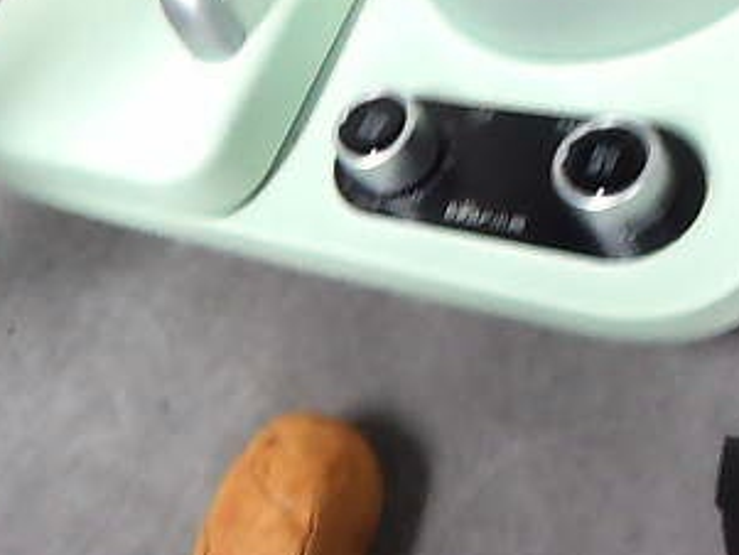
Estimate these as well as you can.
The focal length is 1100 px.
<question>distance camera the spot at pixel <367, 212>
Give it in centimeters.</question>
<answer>It's about 38.6 cm away.</answer>
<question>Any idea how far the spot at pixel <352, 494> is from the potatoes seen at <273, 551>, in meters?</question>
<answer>They're about 0.033 m apart.</answer>
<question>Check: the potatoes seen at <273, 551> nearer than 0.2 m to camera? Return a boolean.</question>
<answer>False</answer>
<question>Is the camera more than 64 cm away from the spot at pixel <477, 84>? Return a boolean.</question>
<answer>False</answer>
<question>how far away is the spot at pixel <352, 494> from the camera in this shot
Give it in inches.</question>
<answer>Around 14.6 in.</answer>
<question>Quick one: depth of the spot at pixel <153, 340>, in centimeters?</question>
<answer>It's roughly 48.0 cm from the lens.</answer>
